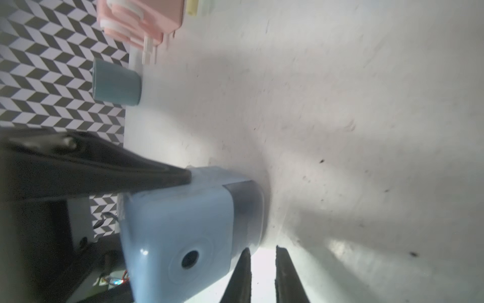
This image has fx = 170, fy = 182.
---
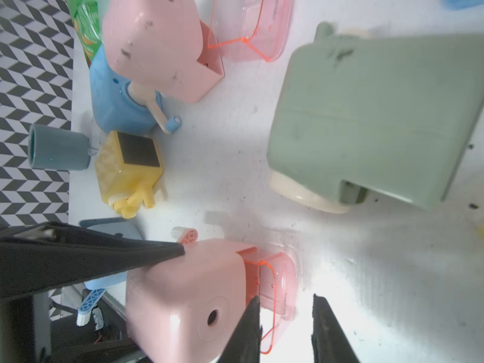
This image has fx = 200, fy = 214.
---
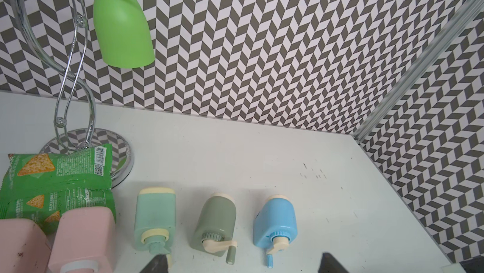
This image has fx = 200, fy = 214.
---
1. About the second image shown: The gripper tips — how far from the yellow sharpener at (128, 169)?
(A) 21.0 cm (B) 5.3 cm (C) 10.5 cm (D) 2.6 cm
(A) 21.0 cm
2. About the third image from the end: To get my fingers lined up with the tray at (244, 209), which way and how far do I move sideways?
left: 0.8 cm
